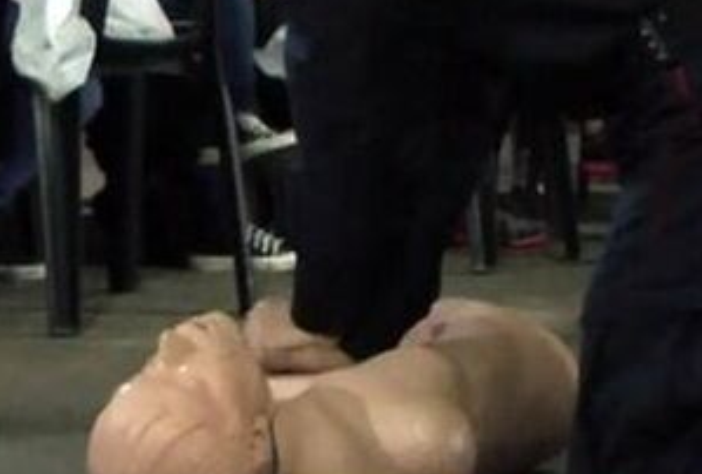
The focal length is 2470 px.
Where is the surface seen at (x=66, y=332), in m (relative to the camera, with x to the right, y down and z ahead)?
(-0.39, 0.13, 3.42)

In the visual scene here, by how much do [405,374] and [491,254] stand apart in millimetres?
2118

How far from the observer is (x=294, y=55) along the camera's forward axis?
79.4 inches

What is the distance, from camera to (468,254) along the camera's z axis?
4.41 metres

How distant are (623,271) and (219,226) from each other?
2.51 m

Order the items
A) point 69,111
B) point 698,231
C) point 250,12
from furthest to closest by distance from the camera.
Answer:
point 250,12 → point 69,111 → point 698,231

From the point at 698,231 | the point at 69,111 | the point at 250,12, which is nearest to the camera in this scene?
the point at 698,231

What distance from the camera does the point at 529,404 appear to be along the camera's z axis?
90.0 inches

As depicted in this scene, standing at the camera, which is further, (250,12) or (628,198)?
(250,12)

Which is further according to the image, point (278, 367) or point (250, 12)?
point (250, 12)

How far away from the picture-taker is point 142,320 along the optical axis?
3595 mm

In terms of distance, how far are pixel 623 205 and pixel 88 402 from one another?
103cm

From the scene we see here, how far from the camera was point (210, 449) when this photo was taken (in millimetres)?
1990

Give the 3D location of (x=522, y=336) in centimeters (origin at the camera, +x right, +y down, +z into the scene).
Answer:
(16, 9, 233)

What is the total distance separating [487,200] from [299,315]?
2096 mm

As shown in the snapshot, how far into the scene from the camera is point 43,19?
3394 mm

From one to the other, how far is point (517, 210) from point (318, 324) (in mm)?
2698

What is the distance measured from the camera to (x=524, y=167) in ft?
16.2

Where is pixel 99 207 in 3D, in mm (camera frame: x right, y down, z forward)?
(-427, -50, 4186)

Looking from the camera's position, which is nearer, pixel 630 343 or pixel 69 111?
pixel 630 343

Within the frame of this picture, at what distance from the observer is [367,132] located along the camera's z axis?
2.01 metres

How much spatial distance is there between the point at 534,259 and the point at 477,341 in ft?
6.99

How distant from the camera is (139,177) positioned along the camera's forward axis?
4.03m
